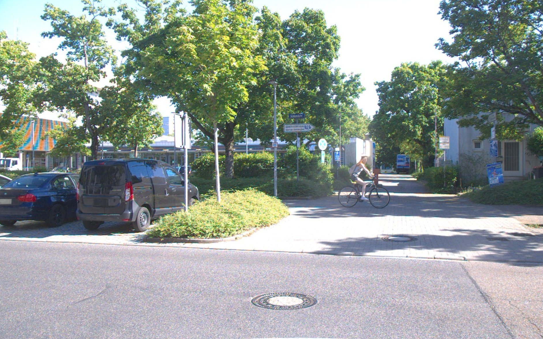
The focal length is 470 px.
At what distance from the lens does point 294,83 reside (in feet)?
70.7

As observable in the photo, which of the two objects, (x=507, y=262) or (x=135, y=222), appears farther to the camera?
(x=135, y=222)

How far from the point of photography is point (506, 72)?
61.7 ft

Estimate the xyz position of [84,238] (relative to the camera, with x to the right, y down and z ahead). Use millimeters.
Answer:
(-4455, 1565, 11183)

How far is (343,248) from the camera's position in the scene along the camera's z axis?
9392 mm

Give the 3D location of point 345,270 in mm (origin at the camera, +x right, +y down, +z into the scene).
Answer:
(1164, 1509, 7317)

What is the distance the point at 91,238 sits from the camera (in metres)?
11.2

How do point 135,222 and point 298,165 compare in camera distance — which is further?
point 298,165

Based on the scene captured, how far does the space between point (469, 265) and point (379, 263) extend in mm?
1489

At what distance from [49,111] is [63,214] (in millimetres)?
18832

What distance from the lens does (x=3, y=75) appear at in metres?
25.4

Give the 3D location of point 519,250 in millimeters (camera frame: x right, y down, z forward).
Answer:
(4741, 1487, 8891)

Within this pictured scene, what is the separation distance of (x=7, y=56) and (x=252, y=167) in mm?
14258

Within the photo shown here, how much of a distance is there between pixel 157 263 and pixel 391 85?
4713cm

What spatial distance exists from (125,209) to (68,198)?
9.65 ft

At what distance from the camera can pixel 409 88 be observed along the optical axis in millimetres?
47531

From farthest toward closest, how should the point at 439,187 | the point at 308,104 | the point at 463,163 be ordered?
the point at 463,163, the point at 439,187, the point at 308,104

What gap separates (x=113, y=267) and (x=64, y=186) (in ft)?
23.6

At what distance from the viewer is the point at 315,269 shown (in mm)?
7360

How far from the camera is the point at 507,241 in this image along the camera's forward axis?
9675mm

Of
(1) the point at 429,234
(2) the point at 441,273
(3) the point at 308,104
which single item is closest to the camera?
(2) the point at 441,273

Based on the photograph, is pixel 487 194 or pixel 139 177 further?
pixel 487 194

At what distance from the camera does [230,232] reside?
10770mm
